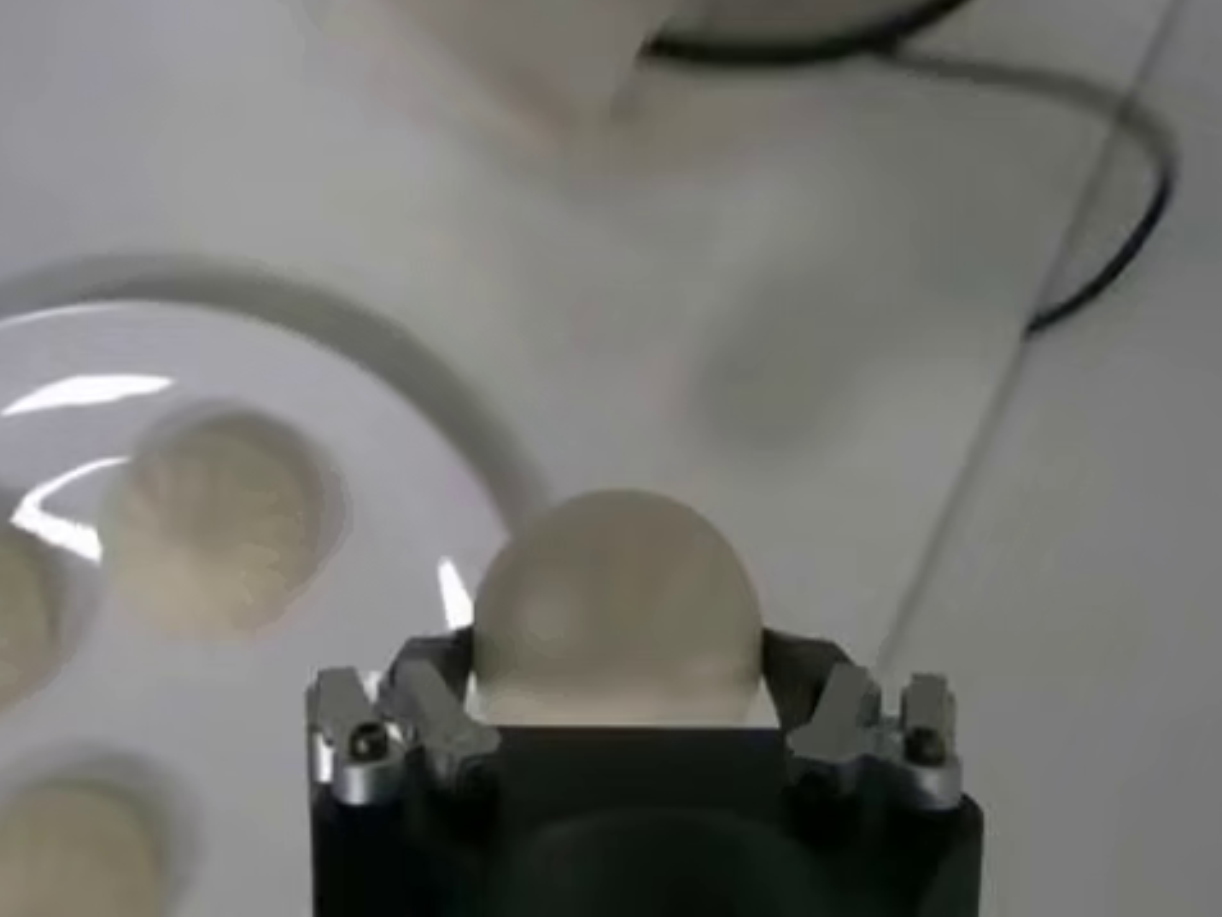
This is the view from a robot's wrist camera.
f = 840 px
Query: how wide is the steamed bun seen at x=213, y=503, more than 3.8 centimeters? (yes/no)
Result: Yes.
Query: Along the viewing direction, how far away is the steamed bun seen at x=213, y=503?
Result: 37.3 centimeters.
